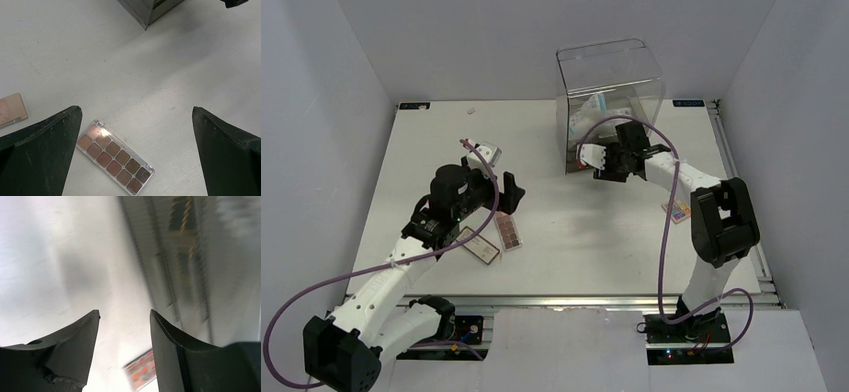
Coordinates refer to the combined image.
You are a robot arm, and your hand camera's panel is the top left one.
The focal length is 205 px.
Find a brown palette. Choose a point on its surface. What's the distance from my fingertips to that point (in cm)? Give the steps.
Where the fingertips would meet: at (135, 111), depth ≈ 14.9 cm
Brown palette: at (114, 158), depth ≈ 32.6 cm
Ahead = object depth − fingertip depth = 32.6 − 14.9 = 17.7 cm
Right of the fingertips ≈ -4.0 cm
Down from the fingertips ≈ 9.5 cm
Straight-line distance = √(ahead² + right² + down²) = √(17.7² + (-4.0)² + 9.5²) = 20.5 cm
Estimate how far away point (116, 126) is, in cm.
34.7
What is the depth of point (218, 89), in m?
0.399
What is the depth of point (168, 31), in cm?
42.6
